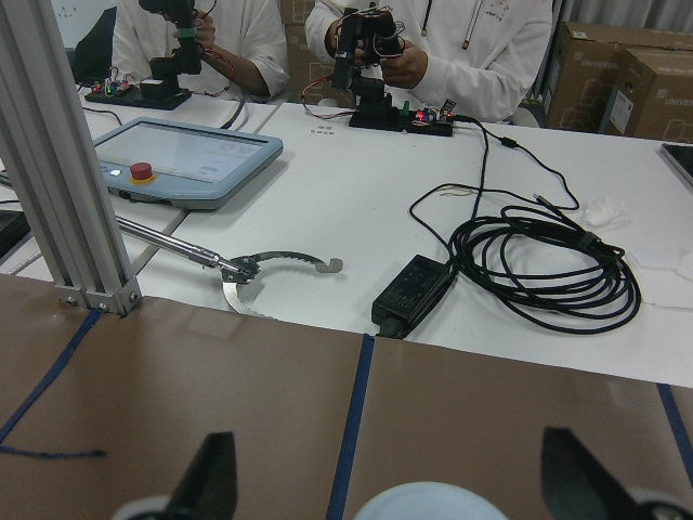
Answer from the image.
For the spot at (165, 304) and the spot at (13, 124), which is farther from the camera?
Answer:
Looks like the spot at (165, 304).
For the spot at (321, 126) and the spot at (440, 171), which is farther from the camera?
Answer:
Looks like the spot at (321, 126).
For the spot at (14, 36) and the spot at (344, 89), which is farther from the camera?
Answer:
Looks like the spot at (344, 89).
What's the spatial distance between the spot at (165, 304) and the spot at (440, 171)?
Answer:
That's roughly 52.7 cm.
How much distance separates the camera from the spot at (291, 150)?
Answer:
I'd estimate 88.2 cm.
